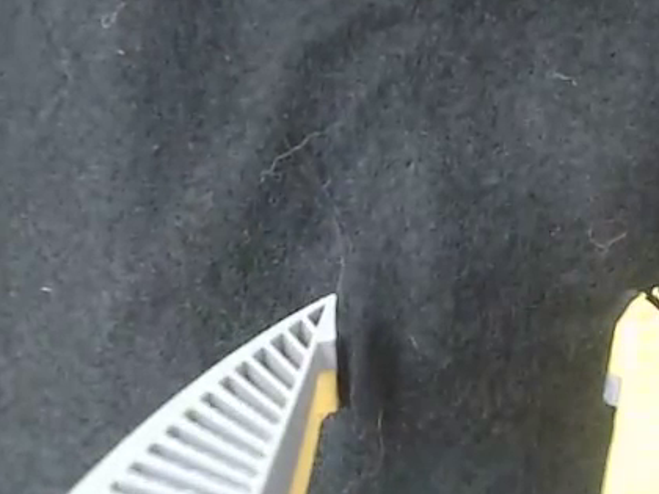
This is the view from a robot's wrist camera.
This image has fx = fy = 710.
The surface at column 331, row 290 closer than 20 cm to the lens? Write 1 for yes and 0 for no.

1

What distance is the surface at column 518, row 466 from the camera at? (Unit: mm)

approx. 136 mm

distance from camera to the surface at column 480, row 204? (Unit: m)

approx. 0.133 m

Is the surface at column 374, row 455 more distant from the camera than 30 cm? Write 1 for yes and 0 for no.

0

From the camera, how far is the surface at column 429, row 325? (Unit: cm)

approx. 13.6 cm

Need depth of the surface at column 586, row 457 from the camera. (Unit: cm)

approx. 13.3 cm

